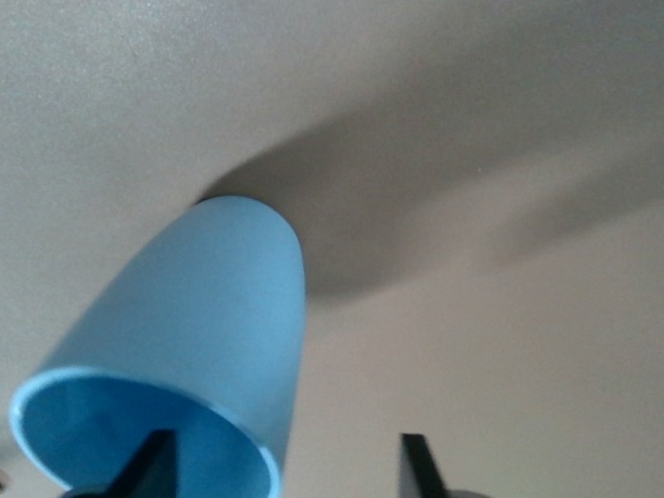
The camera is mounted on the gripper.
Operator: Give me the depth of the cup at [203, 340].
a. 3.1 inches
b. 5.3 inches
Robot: b
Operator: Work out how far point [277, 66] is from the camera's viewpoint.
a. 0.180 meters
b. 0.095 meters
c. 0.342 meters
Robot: a
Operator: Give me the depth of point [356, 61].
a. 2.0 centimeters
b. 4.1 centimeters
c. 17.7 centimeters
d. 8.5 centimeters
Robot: c
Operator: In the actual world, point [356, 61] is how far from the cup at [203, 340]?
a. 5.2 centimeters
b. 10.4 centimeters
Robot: b
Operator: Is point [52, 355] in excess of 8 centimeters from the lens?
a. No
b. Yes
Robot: b
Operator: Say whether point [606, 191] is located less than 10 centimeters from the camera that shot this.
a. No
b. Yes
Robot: a
